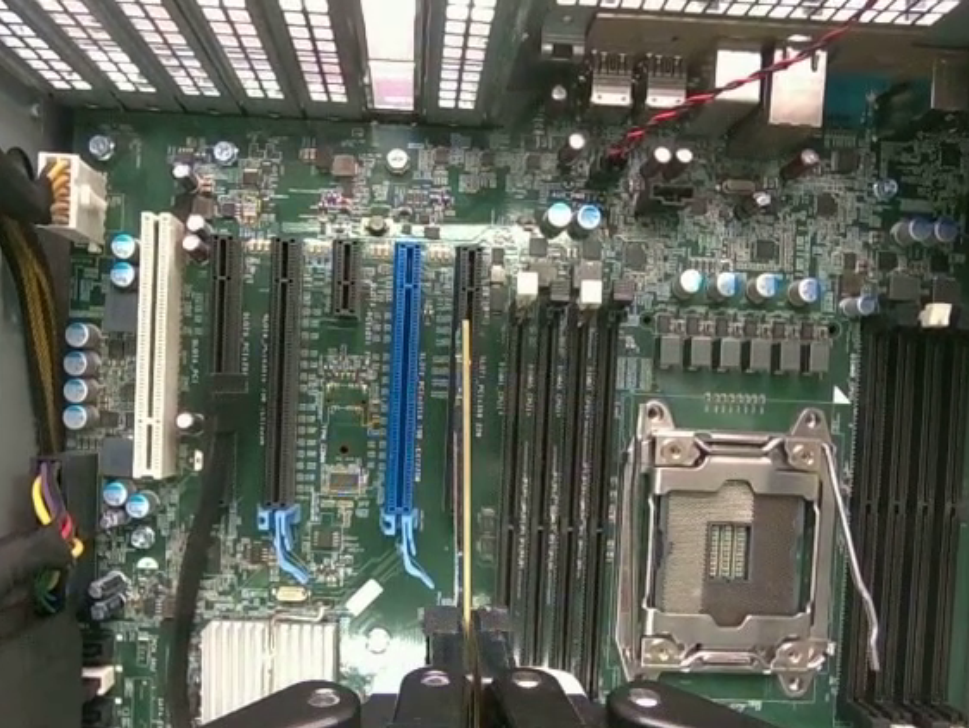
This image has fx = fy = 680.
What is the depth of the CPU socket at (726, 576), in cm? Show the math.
True size ≈ 8.3 cm
Opposite edges: (722, 671), (734, 432)
Size in the image = sqrt((734 - 722)^2 + (671 - 432)^2) = 239 px
Depth = focal length * true size / size in the image = 680 * 8.3 / 239 = 23.6 cm
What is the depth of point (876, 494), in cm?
23.7
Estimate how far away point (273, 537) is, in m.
0.234
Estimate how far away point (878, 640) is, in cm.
23.7
